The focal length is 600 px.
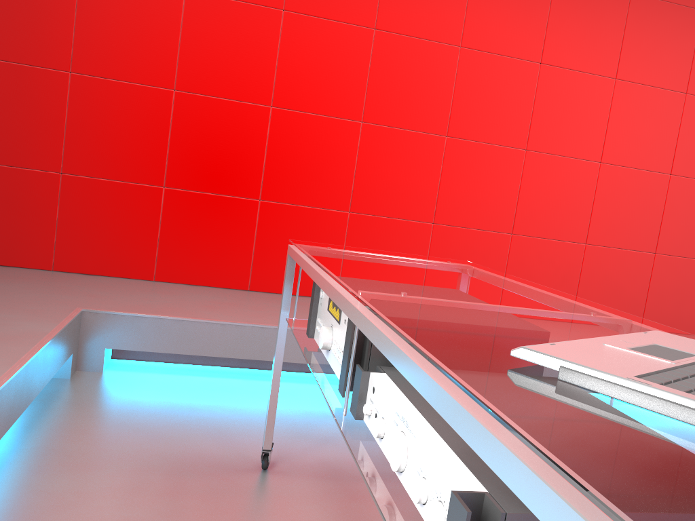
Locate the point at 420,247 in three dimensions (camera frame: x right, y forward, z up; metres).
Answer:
(0.42, 3.48, 0.07)

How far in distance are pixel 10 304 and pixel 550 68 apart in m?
3.03

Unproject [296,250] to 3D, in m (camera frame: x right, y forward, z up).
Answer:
(-0.13, 1.57, 0.03)

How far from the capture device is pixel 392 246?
3.44 m

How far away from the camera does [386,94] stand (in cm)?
332

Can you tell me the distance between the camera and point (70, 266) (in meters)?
3.09

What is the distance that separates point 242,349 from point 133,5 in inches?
71.7

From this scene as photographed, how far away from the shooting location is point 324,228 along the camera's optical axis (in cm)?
335

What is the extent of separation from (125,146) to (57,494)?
2000 millimetres

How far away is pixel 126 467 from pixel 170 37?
2.20 metres

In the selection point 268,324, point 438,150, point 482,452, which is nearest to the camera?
point 482,452

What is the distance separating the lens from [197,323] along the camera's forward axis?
2.47 meters

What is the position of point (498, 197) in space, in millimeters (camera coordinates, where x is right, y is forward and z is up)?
(887, 3535, 373)

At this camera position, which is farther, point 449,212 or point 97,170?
point 449,212

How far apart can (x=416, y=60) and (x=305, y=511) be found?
2.53 metres

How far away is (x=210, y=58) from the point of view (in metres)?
3.10

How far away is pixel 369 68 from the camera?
3284mm

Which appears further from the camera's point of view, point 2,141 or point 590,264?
point 590,264

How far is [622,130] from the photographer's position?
3.65 m

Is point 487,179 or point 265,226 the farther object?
point 487,179

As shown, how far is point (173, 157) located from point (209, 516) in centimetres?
209

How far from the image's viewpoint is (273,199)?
129 inches

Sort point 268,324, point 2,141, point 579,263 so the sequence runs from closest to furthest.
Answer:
point 268,324 → point 2,141 → point 579,263
